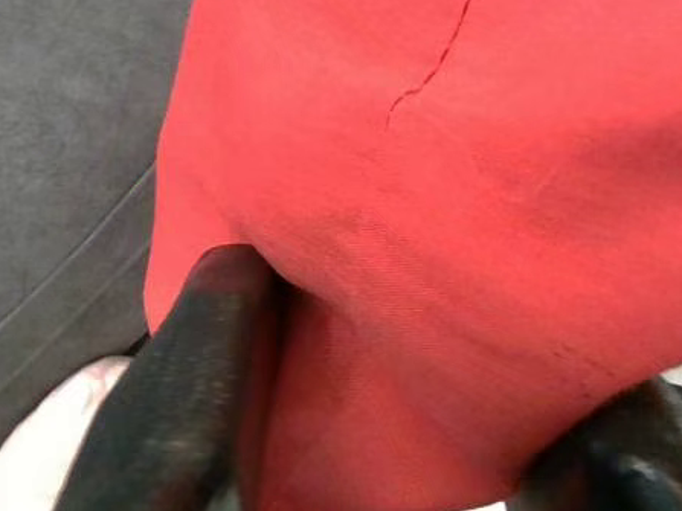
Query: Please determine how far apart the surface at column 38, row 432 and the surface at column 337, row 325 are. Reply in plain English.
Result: Around 390 millimetres.
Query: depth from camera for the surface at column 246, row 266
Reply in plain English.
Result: It's about 76 millimetres away.
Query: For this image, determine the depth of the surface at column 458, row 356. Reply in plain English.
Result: That's 62 millimetres.
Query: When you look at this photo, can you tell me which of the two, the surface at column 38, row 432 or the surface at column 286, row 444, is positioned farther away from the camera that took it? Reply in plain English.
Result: The surface at column 38, row 432 is the more distant one.
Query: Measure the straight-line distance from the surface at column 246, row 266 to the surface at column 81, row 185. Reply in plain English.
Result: Around 286 millimetres, point to point.
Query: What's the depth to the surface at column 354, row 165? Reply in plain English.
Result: Maybe 64 millimetres.
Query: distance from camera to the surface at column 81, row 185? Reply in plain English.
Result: The camera is 329 millimetres from the surface at column 81, row 185.
